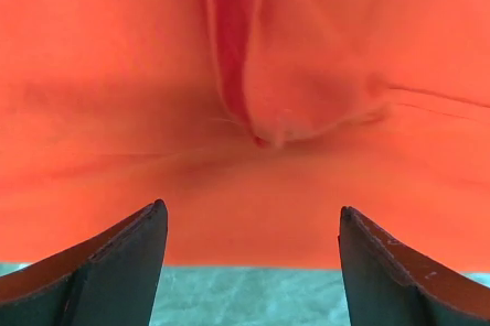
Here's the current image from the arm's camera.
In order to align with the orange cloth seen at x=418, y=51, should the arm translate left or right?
Right
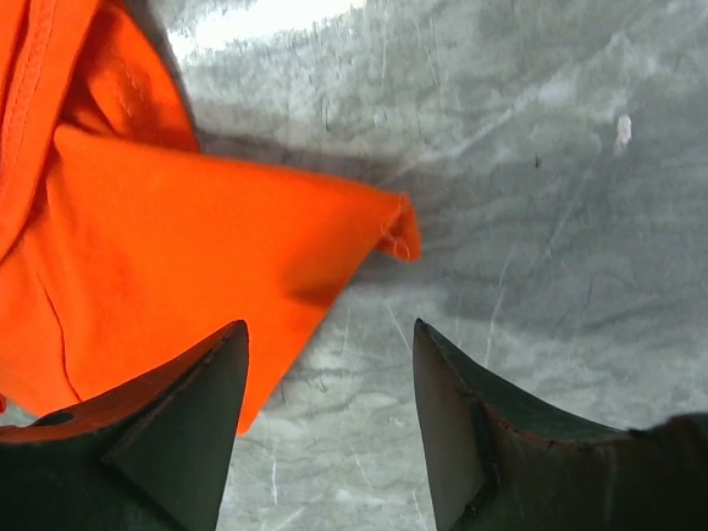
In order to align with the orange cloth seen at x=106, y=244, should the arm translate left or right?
Left
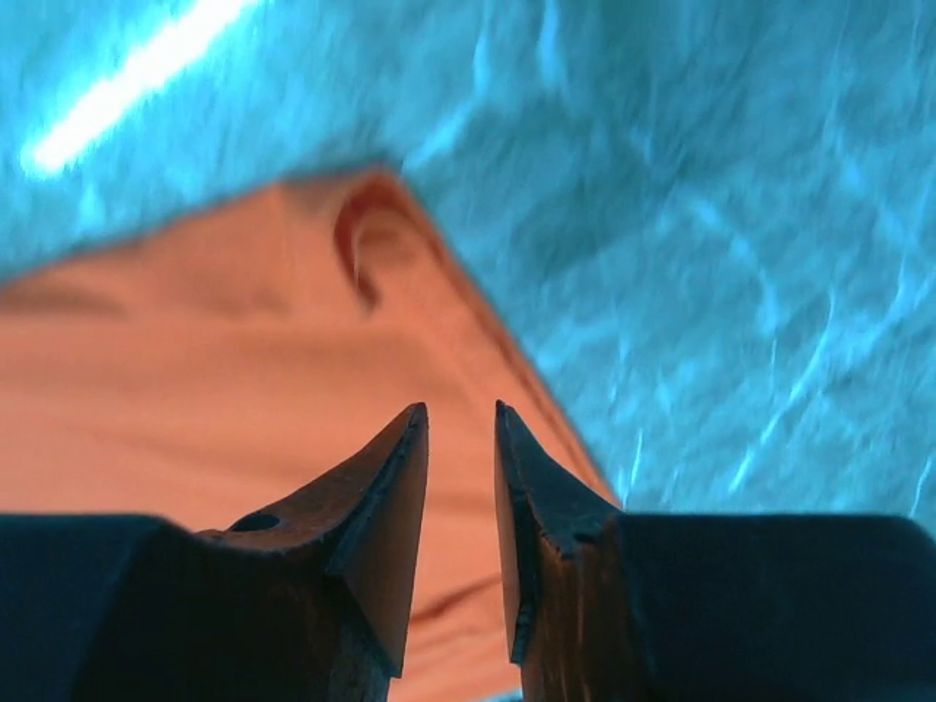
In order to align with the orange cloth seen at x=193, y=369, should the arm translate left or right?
Left
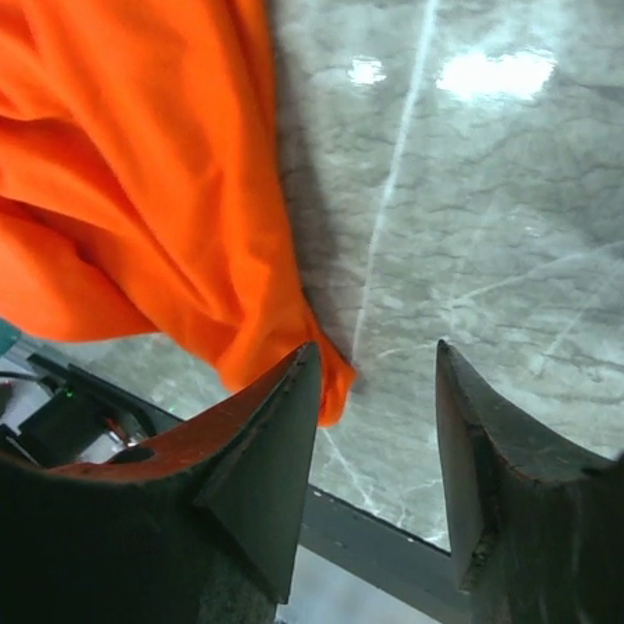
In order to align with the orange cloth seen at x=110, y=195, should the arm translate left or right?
Left
